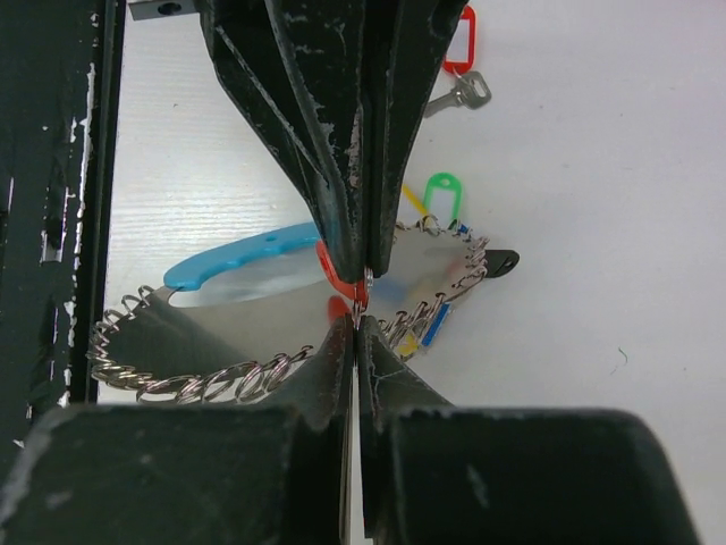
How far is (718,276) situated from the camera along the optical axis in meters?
0.285

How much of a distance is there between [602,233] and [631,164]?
5.4cm

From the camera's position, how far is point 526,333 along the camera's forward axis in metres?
0.266

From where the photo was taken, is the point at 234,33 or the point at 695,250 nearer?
the point at 234,33

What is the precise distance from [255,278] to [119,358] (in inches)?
3.32

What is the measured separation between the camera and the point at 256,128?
132 millimetres

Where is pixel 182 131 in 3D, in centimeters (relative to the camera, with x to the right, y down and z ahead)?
(-10.9, -8.6, 26.5)

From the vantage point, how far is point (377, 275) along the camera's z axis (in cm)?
13.7

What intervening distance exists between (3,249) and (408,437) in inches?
11.48

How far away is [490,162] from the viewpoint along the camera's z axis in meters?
0.281

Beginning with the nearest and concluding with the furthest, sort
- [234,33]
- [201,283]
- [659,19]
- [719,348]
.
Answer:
[234,33]
[201,283]
[719,348]
[659,19]

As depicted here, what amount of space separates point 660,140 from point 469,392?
21.6cm

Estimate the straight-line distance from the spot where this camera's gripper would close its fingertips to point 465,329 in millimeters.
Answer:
130

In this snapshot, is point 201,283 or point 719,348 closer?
point 201,283

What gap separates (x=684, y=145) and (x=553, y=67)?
0.105 metres

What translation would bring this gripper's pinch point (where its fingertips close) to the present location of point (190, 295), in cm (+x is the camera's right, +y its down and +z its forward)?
(-8.9, -0.5, 8.3)

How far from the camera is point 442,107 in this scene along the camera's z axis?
283mm

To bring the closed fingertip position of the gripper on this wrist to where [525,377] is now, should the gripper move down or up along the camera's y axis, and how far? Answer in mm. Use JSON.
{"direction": "down", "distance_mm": 44}

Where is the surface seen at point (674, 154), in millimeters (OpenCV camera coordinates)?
(211, -80, 297)

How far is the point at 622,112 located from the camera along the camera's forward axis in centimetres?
29.8

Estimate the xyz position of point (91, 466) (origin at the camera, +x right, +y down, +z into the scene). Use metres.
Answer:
(-0.019, 0.014, 0.031)

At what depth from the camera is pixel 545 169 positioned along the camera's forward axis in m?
0.285

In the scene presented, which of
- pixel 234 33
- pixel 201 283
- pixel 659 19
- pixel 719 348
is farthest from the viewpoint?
pixel 659 19

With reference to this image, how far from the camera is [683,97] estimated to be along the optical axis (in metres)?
0.305

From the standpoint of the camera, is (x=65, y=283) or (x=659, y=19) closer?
(x=65, y=283)

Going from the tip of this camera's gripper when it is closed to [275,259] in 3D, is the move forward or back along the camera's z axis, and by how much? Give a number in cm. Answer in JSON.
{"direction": "forward", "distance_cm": 9.4}

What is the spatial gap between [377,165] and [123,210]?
8.04 inches
